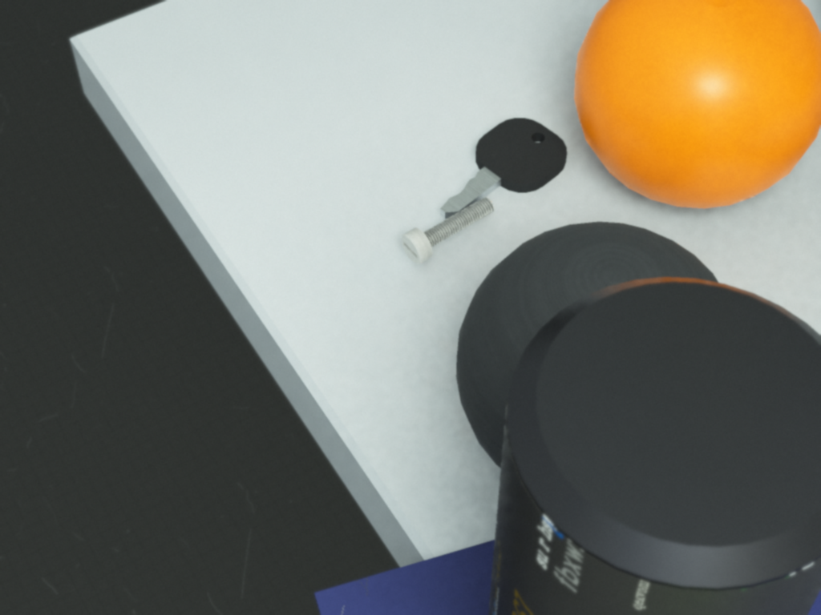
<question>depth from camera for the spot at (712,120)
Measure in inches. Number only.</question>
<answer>14.0</answer>
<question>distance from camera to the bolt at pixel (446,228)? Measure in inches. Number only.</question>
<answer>15.3</answer>
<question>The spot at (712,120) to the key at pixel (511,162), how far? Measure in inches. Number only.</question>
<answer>2.8</answer>
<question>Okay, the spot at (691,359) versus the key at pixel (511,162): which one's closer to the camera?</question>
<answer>spot at (691,359)</answer>
